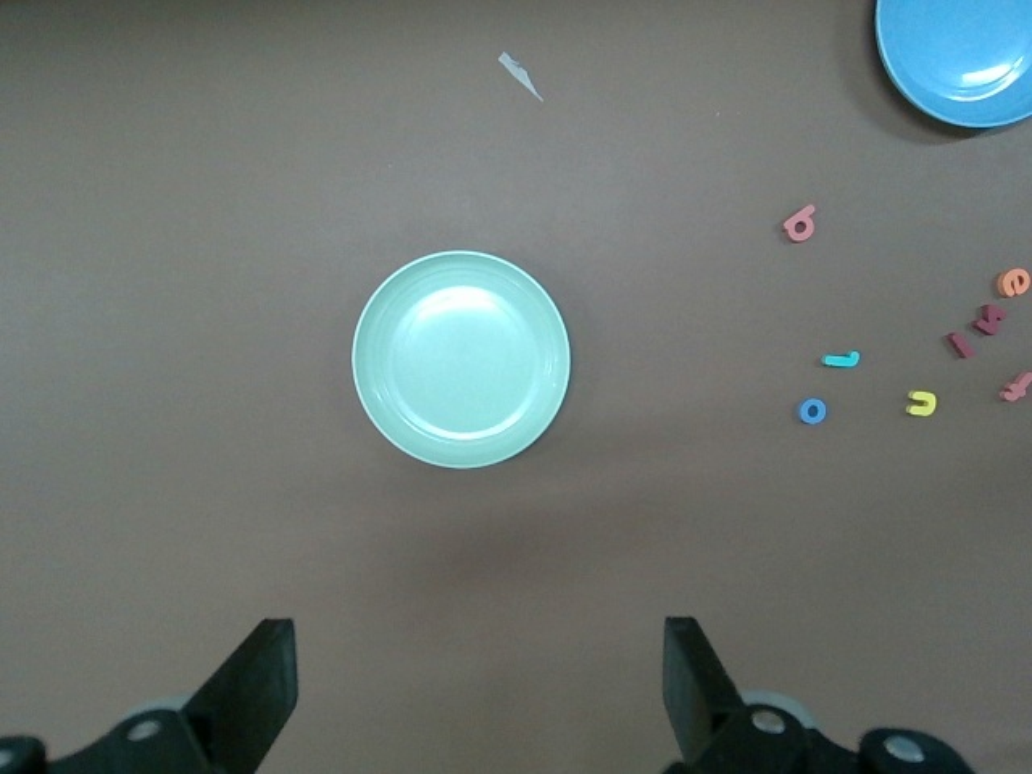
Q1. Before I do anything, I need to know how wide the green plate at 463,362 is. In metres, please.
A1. Approx. 0.197 metres.

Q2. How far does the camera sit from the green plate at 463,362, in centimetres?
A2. Approx. 58.7 centimetres.

